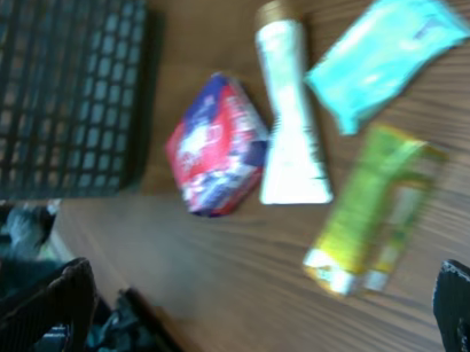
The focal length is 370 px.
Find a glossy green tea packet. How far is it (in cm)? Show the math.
Pixel: (409, 26)
Edge pixels: (320, 100), (442, 1)
Span in pixels = √((442 − 320)² + (100 − 1)²) = 157 px
True span ≈ 13.2 cm
Depth = focal length × true span ÷ span in pixels = 370 × 13.2 ÷ 157 = 31.1 cm
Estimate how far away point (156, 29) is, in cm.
67.5
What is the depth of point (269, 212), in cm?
41.4
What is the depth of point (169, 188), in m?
0.564
